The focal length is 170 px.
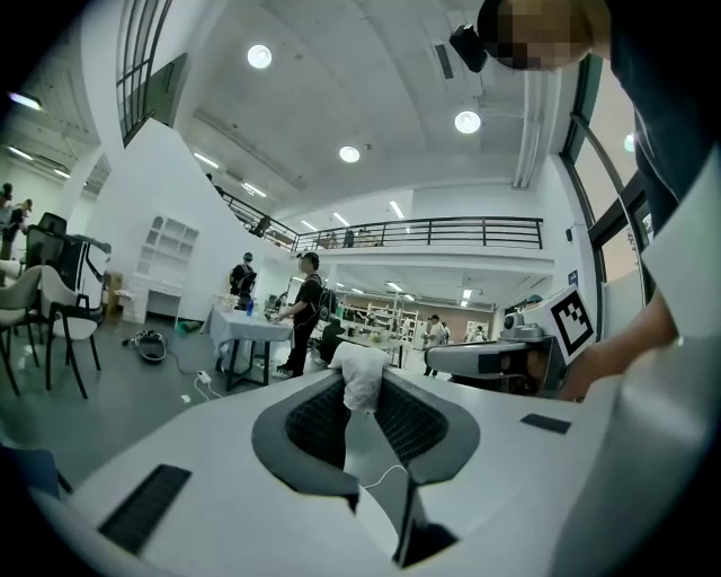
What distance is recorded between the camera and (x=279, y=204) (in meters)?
9.072

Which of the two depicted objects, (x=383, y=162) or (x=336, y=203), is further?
(x=336, y=203)

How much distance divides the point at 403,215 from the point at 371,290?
3995 mm

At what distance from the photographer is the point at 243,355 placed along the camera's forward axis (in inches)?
103.70

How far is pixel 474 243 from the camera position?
401.9 centimetres

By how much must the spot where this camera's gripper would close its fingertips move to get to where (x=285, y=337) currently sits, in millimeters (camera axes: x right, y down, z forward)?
(-902, 571, 1794)

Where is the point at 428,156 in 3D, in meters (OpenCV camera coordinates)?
(2.401, -4.554, 4.910)

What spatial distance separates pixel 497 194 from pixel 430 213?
2.201 metres

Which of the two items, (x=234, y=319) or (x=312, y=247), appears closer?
(x=234, y=319)

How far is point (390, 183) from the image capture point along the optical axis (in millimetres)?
5765

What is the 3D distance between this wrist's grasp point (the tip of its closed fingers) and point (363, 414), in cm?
230.2

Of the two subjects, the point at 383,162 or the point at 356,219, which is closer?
the point at 383,162

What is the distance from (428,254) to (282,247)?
632.2 centimetres

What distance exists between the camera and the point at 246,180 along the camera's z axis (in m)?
6.959

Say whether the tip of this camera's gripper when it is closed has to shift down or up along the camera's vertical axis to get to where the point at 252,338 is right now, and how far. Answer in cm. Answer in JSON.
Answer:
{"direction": "down", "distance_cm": 50.0}

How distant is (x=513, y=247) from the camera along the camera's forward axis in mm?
3233

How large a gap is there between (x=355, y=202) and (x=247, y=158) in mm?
5314

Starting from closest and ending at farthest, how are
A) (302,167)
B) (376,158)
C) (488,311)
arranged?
(376,158) < (302,167) < (488,311)

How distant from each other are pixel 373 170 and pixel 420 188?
2059 millimetres

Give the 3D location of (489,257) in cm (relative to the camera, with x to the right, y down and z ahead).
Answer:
(310.9, -67.6, 351.0)

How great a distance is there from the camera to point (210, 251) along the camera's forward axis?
3.335 meters

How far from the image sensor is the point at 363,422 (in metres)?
1.646

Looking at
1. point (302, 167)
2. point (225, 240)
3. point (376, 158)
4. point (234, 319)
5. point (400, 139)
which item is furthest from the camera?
point (302, 167)

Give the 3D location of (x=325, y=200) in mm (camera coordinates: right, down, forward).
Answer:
(-1644, -4004, 7404)

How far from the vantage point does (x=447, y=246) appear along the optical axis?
399.1 cm

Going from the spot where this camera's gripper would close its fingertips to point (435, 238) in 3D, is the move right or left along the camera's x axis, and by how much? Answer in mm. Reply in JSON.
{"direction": "right", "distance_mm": 2122}

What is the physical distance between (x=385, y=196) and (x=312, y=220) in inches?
197.44
